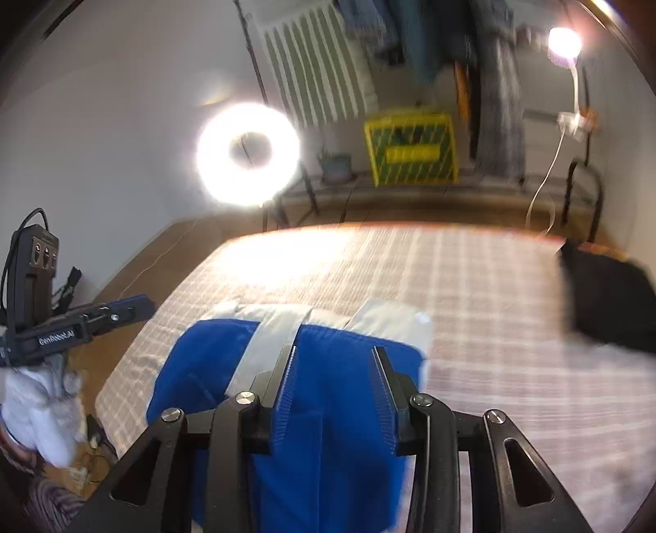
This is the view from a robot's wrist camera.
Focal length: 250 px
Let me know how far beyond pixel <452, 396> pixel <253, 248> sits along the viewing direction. 15.0 inches.
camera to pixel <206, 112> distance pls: 53.0 inches.
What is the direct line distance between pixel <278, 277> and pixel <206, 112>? 66.1 inches.
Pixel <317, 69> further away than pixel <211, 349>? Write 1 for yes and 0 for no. 1
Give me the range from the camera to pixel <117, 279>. 62.2 inches.
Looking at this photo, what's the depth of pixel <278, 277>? 18.9 inches.
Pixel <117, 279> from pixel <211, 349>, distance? 84.4 inches.
